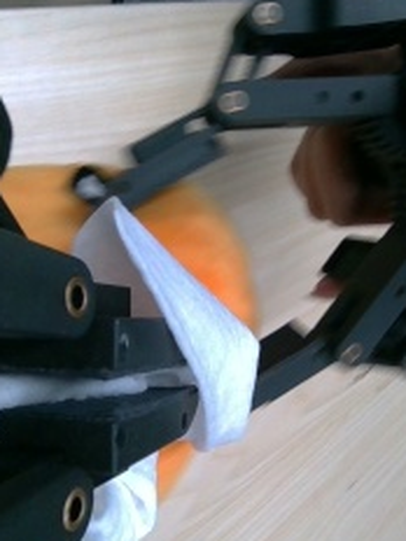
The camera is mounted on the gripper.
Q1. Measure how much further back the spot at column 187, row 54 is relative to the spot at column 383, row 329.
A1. Compared with the spot at column 383, row 329, the spot at column 187, row 54 is farther from the lens by 110 mm.

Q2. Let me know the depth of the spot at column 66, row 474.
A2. Seen from the camera, the spot at column 66, row 474 lies at a depth of 64 mm.

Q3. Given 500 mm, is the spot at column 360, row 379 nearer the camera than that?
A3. yes

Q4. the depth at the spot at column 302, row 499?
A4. The range from the camera to the spot at column 302, row 499 is 341 mm.

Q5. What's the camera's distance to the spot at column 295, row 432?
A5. The image puts the spot at column 295, row 432 at a depth of 334 mm.

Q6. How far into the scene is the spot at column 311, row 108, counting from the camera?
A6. The depth at the spot at column 311, row 108 is 139 mm.

